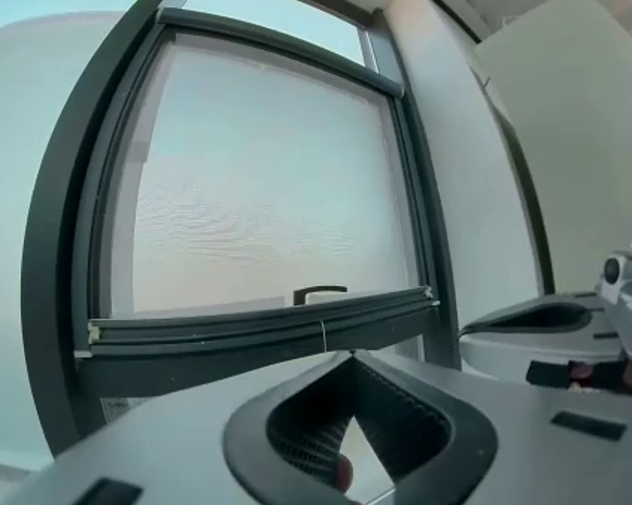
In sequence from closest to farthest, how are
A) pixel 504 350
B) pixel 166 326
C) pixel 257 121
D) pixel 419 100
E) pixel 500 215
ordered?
pixel 504 350
pixel 166 326
pixel 500 215
pixel 257 121
pixel 419 100

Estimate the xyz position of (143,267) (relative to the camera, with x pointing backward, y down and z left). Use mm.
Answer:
(-405, 31, 346)

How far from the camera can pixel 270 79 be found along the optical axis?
60.2 centimetres

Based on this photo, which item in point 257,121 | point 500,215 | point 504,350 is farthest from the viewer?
point 257,121

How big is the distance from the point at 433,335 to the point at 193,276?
0.67 metres

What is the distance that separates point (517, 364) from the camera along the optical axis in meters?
0.08

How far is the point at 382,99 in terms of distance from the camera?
73.0 cm

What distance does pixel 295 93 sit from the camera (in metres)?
0.64

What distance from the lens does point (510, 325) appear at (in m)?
0.09

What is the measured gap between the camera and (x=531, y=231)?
1.262 ft

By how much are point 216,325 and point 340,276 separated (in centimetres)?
32.0

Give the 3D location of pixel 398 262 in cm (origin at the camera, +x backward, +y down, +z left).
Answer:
(-69.0, 3.5, -26.5)

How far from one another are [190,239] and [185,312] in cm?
14.9

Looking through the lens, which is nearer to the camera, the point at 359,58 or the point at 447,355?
the point at 447,355

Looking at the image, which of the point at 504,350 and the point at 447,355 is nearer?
the point at 504,350

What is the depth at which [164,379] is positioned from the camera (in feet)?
1.10

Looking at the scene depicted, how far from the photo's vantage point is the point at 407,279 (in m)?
0.67

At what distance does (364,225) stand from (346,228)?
68 millimetres

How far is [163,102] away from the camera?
45.6cm

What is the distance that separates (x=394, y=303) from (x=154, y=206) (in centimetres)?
62.1

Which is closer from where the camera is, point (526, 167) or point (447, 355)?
point (526, 167)

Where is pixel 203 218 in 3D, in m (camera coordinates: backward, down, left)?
(-0.472, -0.073, 0.246)

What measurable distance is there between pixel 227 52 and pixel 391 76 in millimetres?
652
